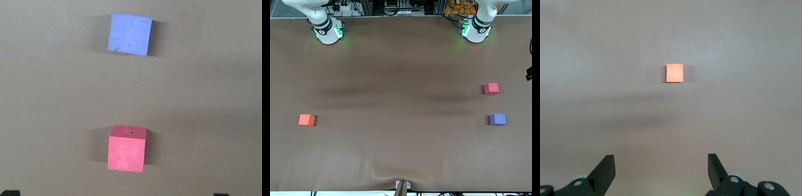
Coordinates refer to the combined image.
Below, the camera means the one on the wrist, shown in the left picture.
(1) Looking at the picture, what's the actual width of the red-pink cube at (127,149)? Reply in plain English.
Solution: Measured across, the red-pink cube at (127,149) comes to 6.2cm.
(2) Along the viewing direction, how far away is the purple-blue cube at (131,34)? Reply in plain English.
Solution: The camera sees the purple-blue cube at (131,34) at a depth of 50.2cm.
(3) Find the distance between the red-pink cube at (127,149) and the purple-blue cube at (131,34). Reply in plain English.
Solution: From the red-pink cube at (127,149) to the purple-blue cube at (131,34) it is 18.7cm.
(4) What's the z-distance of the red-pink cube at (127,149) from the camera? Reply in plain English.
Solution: Looking through the camera, the red-pink cube at (127,149) is about 53.8cm away.
